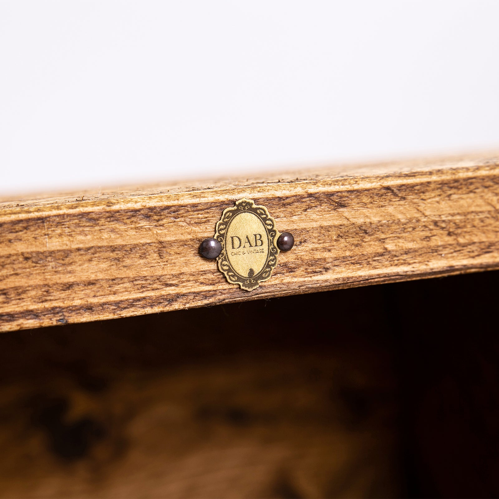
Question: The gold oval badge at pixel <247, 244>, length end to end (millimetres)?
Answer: Around 33 mm long.

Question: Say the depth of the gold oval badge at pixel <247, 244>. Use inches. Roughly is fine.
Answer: I'd say 11 in.

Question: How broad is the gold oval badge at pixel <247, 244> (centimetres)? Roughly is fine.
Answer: 2 cm, roughly.

